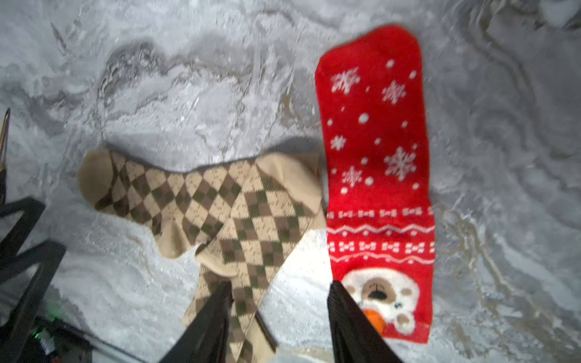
* **the red sock located at [377, 157] separation from fingertips (m):** 0.130
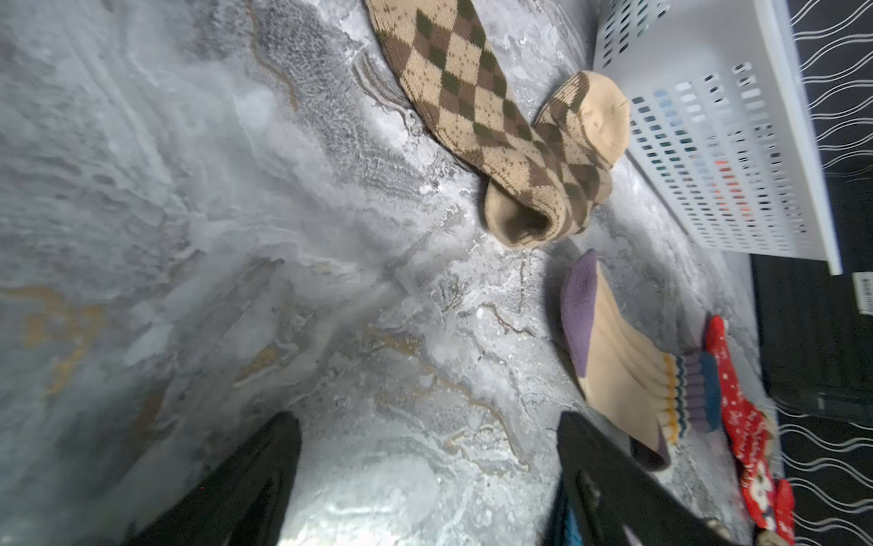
* **the argyle sock located at [472, 94] separation from fingertips (m):** 0.152
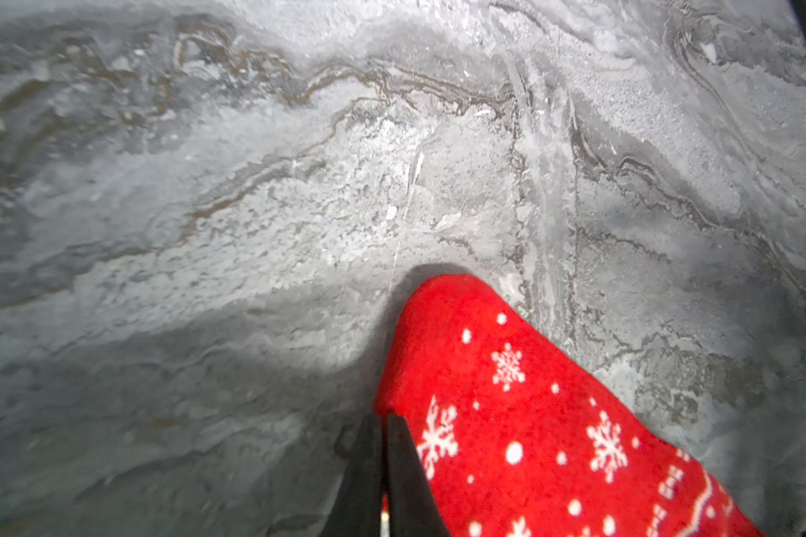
* **the red sock located at [525, 429] separation from fingertips (m):** 0.055
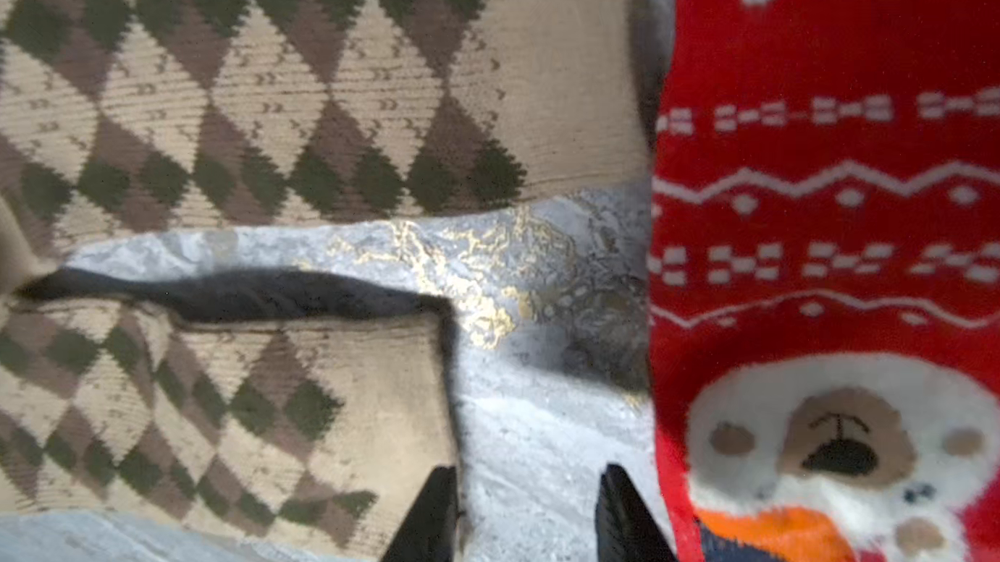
* **the red sock located at [910, 133] separation from fingertips (m):** 0.092
